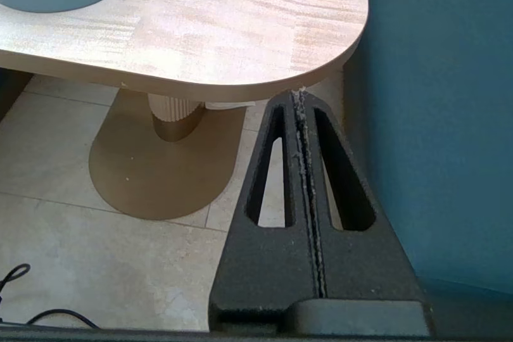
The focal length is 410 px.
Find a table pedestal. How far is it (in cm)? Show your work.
Position in the image: (159, 177)
Endpoints: (92, 147), (233, 169)
Size in pixels = sqrt((233 - 92)**2 + (169 - 147)**2) = 143 px
Actual size ~ 38.6 cm
Distance = focal length * actual size / size in pixels = 410 * 38.6 / 143 = 110.7 cm
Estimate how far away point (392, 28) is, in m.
0.899
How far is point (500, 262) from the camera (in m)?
0.588
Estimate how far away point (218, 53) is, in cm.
32.9
